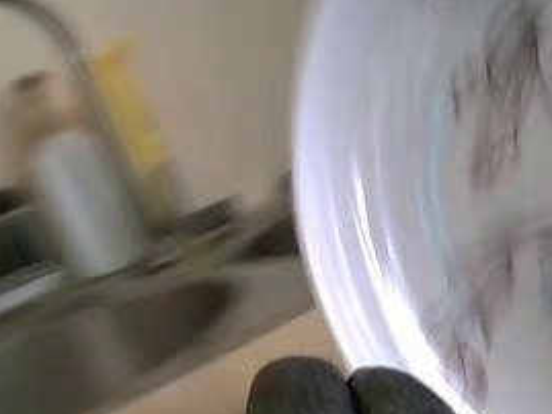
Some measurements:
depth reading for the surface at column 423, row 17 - 7 in
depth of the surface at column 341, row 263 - 7 in
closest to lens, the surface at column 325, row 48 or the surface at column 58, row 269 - the surface at column 325, row 48
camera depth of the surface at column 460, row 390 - 6 in
